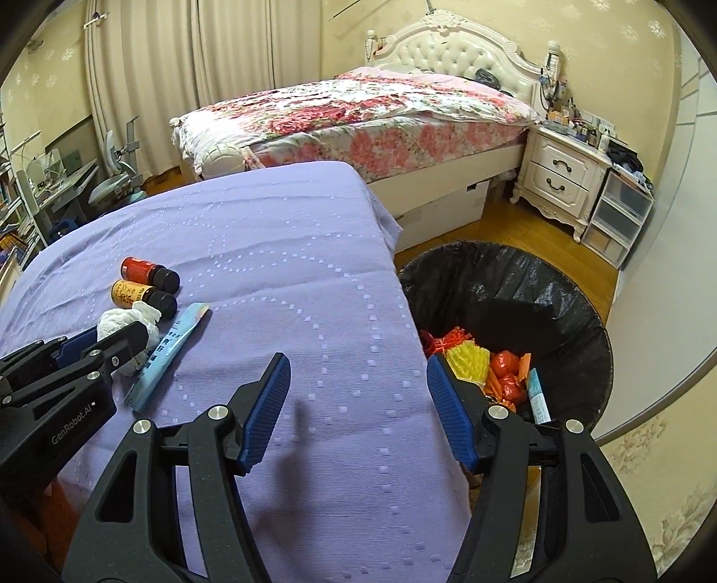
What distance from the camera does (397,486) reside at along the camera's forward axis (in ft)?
0.320

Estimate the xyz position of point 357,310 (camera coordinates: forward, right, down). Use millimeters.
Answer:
(167, -1, 13)

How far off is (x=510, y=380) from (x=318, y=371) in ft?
0.888

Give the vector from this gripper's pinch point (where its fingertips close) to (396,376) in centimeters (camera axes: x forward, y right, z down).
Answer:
(0.6, 1.8, 0.8)

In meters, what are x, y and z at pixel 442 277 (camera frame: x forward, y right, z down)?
(0.339, 0.104, -0.015)

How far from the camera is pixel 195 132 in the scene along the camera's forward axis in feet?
2.151

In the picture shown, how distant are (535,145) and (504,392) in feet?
5.140

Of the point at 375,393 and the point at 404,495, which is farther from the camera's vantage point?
the point at 375,393

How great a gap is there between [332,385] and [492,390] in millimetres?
239

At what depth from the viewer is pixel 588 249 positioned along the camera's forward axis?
124.5cm

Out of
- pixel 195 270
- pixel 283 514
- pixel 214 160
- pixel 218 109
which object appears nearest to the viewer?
pixel 283 514

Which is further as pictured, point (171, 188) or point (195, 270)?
point (171, 188)

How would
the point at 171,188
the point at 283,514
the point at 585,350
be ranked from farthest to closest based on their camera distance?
the point at 171,188, the point at 585,350, the point at 283,514

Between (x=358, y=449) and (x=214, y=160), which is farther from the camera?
(x=214, y=160)

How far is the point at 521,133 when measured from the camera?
118.2 cm

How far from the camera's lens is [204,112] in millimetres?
940

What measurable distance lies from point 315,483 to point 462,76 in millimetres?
2374

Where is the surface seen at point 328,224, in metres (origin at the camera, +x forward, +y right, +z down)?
(0.231, -0.026, -0.055)

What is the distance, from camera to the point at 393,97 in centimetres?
77.5

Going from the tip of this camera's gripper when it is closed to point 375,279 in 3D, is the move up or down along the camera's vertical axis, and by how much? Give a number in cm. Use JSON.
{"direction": "up", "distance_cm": 4.3}

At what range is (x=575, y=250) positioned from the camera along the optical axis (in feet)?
4.036

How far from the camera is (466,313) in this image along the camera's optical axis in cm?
34.8

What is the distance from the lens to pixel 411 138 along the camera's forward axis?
30.17 inches

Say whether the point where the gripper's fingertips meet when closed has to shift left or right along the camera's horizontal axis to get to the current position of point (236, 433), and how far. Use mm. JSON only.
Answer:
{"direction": "left", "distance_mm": 35}

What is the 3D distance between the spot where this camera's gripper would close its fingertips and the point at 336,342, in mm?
27

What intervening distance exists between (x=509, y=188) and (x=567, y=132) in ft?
1.912

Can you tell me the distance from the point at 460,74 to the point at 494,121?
1.095 metres
